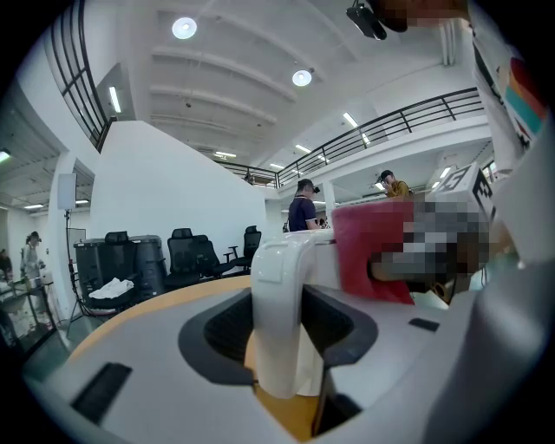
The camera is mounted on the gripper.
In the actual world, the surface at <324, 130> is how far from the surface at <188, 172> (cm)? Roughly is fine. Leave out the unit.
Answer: 648
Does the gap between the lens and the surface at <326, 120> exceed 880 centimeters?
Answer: no
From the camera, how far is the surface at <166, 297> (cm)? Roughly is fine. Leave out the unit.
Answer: 47
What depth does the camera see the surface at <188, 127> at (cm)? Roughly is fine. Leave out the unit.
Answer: 480
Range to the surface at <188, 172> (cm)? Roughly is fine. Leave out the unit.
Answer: 245
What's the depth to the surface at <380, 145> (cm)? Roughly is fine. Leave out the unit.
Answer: 257
